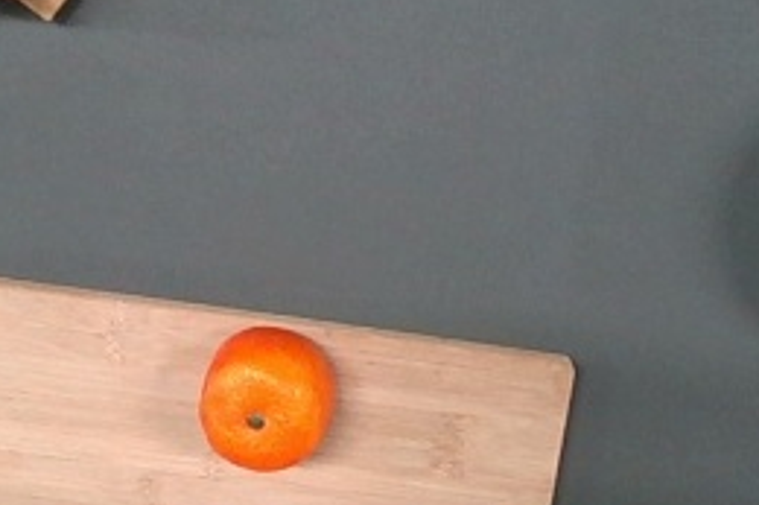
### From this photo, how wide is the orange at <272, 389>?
6.3 cm

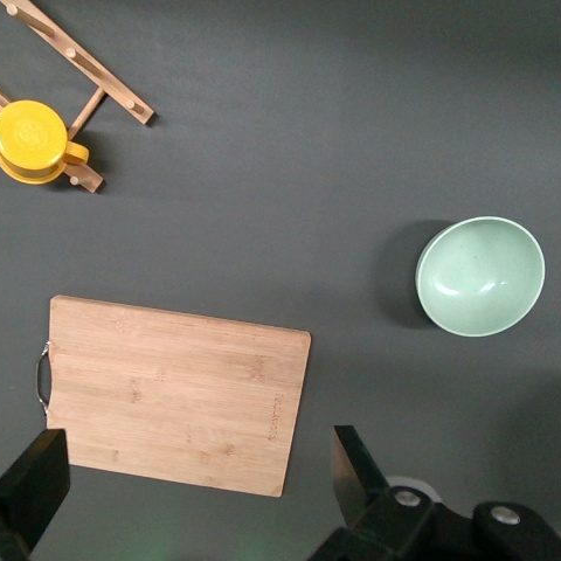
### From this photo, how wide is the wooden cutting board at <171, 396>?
32.4 cm

